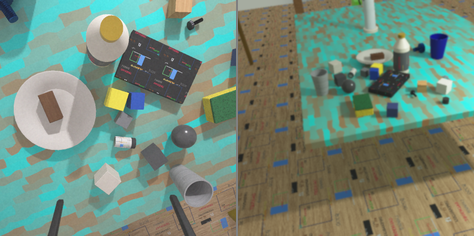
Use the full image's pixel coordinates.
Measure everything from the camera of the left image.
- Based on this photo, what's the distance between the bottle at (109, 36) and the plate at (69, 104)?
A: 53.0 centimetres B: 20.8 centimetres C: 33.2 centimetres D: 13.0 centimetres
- B: 20.8 centimetres
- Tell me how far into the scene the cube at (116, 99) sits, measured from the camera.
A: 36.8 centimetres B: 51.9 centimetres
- A: 36.8 centimetres
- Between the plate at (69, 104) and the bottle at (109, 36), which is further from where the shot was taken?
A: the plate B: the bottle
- A: the plate
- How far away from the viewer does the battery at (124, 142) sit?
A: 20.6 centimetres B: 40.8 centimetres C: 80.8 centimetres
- B: 40.8 centimetres
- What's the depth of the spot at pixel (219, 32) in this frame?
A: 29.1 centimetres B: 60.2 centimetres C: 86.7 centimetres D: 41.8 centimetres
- D: 41.8 centimetres
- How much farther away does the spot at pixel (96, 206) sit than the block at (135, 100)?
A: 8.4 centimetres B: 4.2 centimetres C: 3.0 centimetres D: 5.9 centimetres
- A: 8.4 centimetres
